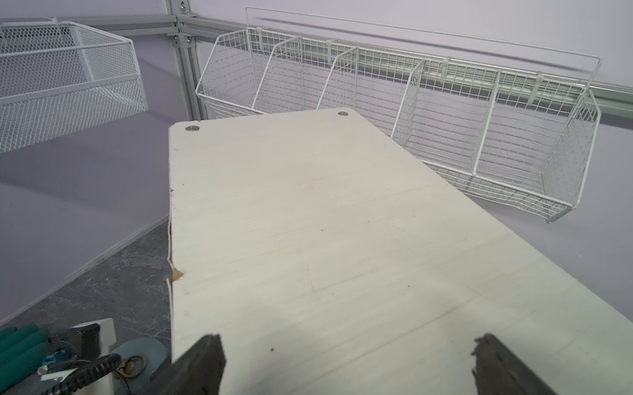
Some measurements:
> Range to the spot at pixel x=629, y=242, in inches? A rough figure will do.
16 in
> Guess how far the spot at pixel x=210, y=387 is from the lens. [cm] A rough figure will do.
10 cm
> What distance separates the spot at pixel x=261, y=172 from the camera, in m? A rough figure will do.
0.23 m
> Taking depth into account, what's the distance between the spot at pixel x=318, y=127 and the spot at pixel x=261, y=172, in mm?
99 mm
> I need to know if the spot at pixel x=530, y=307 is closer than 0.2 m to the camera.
yes
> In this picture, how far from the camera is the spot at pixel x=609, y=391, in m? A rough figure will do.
0.11 m
